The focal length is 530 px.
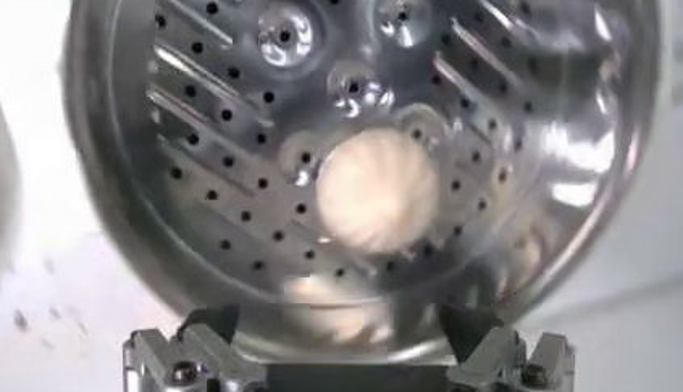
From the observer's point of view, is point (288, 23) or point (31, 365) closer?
point (288, 23)

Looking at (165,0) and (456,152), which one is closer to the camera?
(165,0)

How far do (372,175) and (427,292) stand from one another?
9.3 cm

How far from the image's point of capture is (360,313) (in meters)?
0.329

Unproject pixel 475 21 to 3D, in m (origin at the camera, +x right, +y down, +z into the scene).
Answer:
(0.082, -0.107, 0.327)

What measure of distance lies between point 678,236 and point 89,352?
0.622 metres

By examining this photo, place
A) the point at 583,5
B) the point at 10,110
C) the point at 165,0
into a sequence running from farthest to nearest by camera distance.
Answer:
the point at 10,110 → the point at 583,5 → the point at 165,0

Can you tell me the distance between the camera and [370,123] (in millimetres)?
329

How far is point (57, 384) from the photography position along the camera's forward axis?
0.480 metres

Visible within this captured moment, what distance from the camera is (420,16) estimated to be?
31.9cm

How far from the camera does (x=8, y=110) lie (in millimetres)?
412

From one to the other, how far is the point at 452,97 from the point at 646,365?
1.533 ft

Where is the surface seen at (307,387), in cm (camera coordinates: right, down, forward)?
(-1.0, 5.7, 15.8)

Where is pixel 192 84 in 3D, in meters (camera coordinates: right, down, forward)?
(-0.086, -0.064, 0.301)

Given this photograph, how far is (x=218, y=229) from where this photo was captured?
0.327 m

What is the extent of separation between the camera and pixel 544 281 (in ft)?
1.000

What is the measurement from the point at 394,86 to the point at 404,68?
0.012 m

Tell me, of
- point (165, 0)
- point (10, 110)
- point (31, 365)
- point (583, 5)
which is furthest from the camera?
point (31, 365)

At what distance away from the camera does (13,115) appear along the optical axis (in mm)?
413

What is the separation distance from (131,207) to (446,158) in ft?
0.640

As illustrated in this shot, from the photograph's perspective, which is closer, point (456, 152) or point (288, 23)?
point (288, 23)

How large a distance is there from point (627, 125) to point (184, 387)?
0.271 m

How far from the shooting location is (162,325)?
19.20 inches
